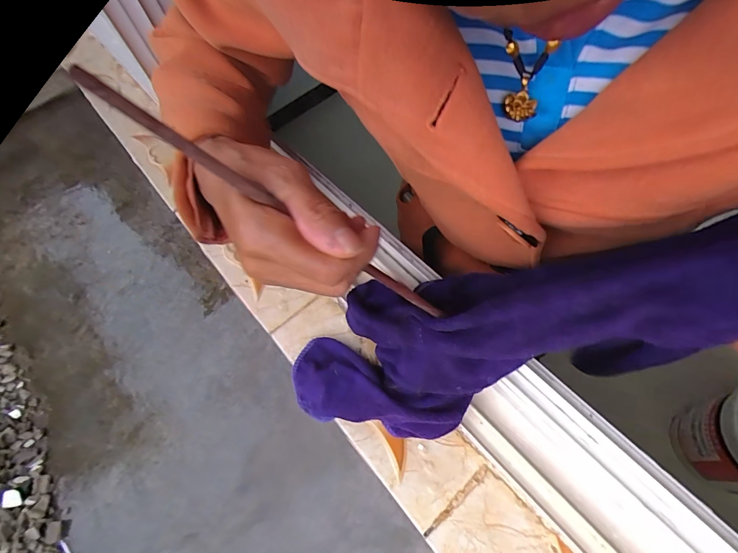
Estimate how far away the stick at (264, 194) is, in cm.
20.7
